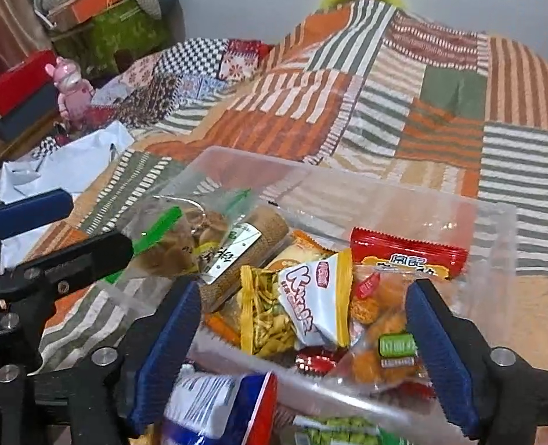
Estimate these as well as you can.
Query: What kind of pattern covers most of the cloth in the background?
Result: Most of the cloth has a patchwork pattern with many striped sections.
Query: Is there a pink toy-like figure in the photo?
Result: Yes, a small pink toy-like figure is at the upper left.
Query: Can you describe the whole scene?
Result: A clear plastic container holds an assortment of packaged snacks in gold, red, brown and clear wrappers. Black gripper parts reach in from the left and bottom of the view, with more colourful packets near the bottom edge. Patterned fabric fills much of the background, and a small pink figure sits at the upper left.
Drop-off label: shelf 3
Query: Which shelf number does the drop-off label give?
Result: The drop-off label gives shelf 3.
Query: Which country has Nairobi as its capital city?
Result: Nairobi is the capital city of Kenya.
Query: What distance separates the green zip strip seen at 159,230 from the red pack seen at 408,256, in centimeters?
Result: 17.3 centimeters
